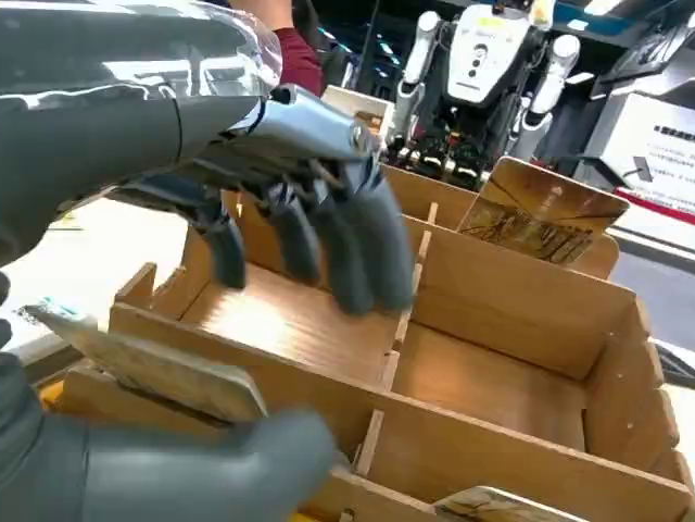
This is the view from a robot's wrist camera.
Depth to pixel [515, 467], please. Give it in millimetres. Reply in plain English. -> About 147 mm.
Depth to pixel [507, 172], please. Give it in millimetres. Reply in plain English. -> About 189 mm.
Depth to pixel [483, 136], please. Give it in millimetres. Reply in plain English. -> About 1956 mm.
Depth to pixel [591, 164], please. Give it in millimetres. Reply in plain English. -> About 2878 mm.
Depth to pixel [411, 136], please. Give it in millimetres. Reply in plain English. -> About 2073 mm.
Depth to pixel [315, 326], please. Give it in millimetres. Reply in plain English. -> About 223 mm.
